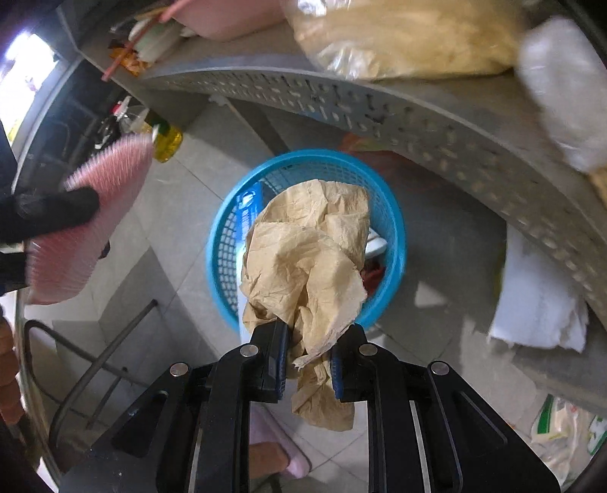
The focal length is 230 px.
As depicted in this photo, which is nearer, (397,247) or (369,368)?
(369,368)

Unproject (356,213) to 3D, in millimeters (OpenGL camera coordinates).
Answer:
(22, 18, -111)

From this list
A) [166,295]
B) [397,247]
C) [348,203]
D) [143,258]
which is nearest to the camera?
[348,203]

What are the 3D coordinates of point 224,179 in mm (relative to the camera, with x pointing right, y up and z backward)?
(-256, 210, -640)

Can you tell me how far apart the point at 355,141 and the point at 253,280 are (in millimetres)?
405

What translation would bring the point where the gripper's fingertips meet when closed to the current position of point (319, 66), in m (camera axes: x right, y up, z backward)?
(0.006, 0.175, -0.008)

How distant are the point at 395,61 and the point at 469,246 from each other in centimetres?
39.6

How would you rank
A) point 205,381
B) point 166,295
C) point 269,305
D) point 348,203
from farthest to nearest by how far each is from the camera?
1. point 166,295
2. point 348,203
3. point 269,305
4. point 205,381

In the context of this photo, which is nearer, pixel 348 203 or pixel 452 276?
pixel 348 203

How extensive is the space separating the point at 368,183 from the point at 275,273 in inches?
8.39

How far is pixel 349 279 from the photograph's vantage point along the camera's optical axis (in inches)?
3.20

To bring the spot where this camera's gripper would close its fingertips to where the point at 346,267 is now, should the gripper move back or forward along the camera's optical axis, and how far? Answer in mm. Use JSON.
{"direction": "back", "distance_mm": 47}

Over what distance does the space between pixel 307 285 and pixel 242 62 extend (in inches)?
9.72

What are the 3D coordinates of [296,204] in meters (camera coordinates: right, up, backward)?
(-0.007, 0.023, -0.116)

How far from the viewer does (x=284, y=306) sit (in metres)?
0.09

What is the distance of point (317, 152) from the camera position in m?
0.29

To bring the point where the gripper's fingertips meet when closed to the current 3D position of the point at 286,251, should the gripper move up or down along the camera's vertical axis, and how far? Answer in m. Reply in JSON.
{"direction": "up", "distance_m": 0.036}

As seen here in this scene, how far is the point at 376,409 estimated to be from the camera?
4.9cm

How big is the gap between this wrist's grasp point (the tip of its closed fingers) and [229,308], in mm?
169

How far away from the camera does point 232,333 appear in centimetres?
50.7

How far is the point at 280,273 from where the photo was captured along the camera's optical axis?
3.40 inches

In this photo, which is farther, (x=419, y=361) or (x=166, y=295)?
(x=166, y=295)

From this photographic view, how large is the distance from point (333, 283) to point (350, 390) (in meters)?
0.04

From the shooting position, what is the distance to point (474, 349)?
13.04 inches

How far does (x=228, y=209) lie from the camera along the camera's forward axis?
1.022 ft

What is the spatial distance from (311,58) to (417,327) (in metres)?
0.43

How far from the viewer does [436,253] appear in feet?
1.32
